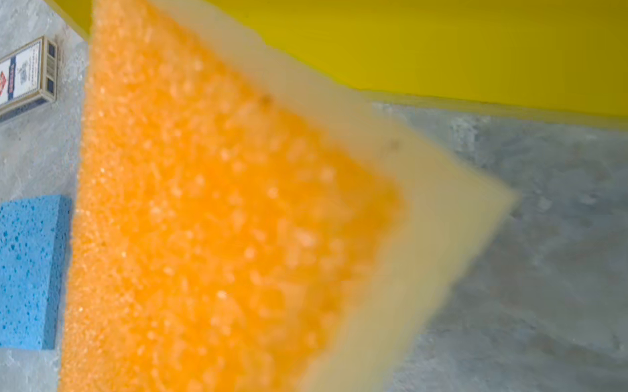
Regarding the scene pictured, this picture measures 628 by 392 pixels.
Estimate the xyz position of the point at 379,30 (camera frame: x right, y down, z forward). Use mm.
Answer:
(34, -92, 307)

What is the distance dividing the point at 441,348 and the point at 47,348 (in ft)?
0.867

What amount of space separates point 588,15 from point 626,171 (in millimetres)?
74

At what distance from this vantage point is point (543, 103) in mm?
275

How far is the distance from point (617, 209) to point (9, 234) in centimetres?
39.2

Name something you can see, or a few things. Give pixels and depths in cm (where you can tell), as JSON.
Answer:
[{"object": "orange sponge", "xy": [219, 253]}, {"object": "small printed card box", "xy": [18, 81], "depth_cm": 37.2}]

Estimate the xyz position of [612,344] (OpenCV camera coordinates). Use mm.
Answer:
(124, 63, 246)

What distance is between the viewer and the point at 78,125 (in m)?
0.363

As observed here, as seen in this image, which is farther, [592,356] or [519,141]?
[519,141]

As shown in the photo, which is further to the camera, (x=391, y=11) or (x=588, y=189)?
(x=391, y=11)

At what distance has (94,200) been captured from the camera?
0.290ft

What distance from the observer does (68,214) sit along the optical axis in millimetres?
333

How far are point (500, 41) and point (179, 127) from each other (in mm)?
255

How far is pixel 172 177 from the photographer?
0.220ft

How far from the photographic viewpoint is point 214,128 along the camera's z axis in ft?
0.202

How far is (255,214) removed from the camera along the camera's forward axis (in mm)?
56

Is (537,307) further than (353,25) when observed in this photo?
No

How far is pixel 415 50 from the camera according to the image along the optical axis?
0.977 feet
